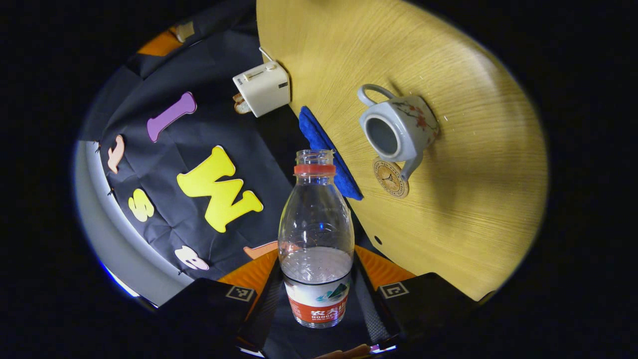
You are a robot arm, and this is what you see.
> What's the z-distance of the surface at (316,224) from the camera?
about 8.9 cm
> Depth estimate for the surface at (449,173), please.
about 12.1 cm
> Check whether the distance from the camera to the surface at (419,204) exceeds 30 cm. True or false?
false
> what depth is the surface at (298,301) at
about 8.8 cm
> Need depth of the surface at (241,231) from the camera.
about 60.5 cm
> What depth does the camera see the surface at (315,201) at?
about 9.3 cm
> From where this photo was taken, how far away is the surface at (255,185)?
about 57.1 cm
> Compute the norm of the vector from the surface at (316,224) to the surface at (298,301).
about 7.6 cm
